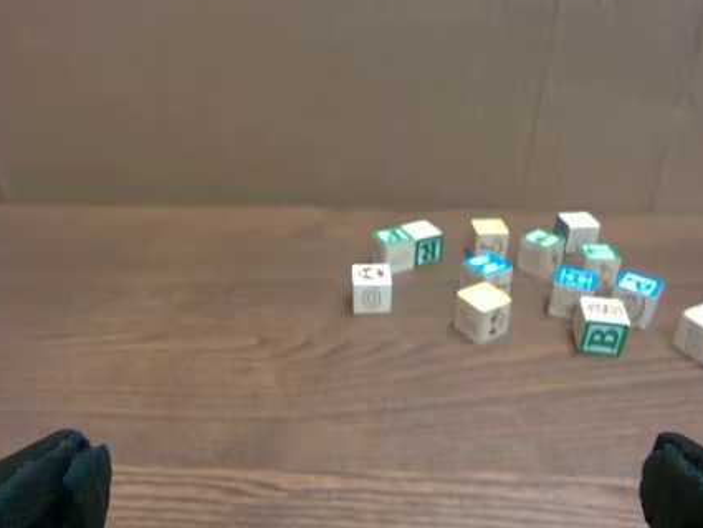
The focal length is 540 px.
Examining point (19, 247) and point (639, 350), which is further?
point (19, 247)

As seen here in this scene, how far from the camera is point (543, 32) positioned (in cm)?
53.3

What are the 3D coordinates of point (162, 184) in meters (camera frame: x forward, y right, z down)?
(0.664, -0.232, -0.097)

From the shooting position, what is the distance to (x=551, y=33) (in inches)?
21.00

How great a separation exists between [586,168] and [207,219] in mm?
426

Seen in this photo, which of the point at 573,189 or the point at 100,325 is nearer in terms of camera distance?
the point at 100,325

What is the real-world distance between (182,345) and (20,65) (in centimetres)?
43.5

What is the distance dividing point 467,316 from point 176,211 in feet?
1.247

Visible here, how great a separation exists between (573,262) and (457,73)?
8.92 inches

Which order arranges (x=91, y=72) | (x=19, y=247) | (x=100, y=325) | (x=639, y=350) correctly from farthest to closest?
(x=91, y=72)
(x=19, y=247)
(x=100, y=325)
(x=639, y=350)

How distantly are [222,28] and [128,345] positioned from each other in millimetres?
349

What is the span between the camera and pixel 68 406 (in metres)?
0.346

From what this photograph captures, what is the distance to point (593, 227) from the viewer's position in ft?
1.658

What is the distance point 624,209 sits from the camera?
61.5 centimetres

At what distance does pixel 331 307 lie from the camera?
1.458 feet

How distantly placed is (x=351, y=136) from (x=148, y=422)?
0.386m

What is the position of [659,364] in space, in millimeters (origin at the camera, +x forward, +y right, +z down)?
(376, 219, 72)

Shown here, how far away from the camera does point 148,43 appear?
0.583 metres

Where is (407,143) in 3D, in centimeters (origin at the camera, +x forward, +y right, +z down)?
(60.1, 6.3, -13.4)

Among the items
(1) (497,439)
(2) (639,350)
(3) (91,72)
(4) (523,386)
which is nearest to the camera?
(1) (497,439)

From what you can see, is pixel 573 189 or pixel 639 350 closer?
pixel 639 350

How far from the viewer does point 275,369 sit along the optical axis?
0.375m

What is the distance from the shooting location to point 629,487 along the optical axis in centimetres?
28.7
